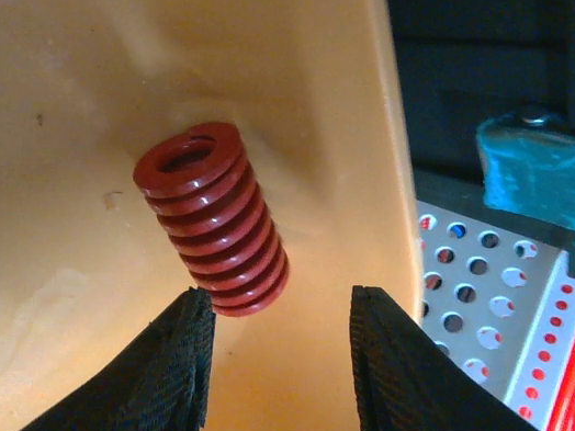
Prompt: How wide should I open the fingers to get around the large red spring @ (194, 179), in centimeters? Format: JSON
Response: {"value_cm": 2.7}

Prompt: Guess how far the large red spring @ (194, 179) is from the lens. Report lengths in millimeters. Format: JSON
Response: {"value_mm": 103}

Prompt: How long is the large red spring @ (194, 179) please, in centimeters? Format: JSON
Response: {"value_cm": 5.6}

